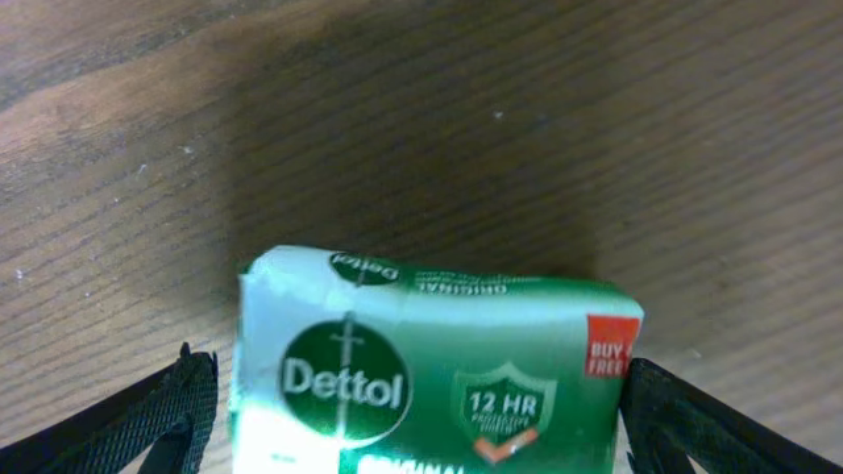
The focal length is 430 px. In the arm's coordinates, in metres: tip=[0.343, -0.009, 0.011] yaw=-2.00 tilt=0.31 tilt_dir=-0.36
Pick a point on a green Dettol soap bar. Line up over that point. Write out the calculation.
Green Dettol soap bar: pixel (435, 369)
Spot straight below the gripper: (416, 391)
Offset right in the image ≈ 0.004 m
Offset up in the image ≈ 0.008 m
Image right, in the arm's axes = (cos(yaw), sin(yaw)) = (cos(-2.00), sin(-2.00)) = (-0.416, -0.909)
Image up, in the arm's axes = (-sin(yaw), cos(yaw)) = (0.909, -0.416)
Move = offset right × image right + offset up × image up = 0.004 × (-0.416, -0.909) + 0.008 × (0.909, -0.416) = (0.006, -0.007) m
Target = tip + move = (0.343, -0.009) + (0.006, -0.007) = (0.349, -0.016) m
Distance to move = √(0.006² + (-0.007)²) = 0.009 m
Lined up before the move (within 0.02 m)? 0.009 < 0.02, so yes
